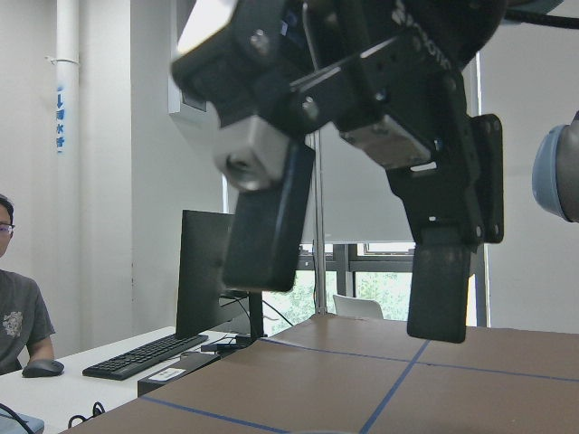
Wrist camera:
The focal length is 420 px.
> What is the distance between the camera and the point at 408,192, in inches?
7 in
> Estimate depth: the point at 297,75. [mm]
120 mm
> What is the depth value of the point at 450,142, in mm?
165 mm
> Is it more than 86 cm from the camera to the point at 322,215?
yes
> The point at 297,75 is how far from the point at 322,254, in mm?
1329 mm
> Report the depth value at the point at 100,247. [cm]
241 cm
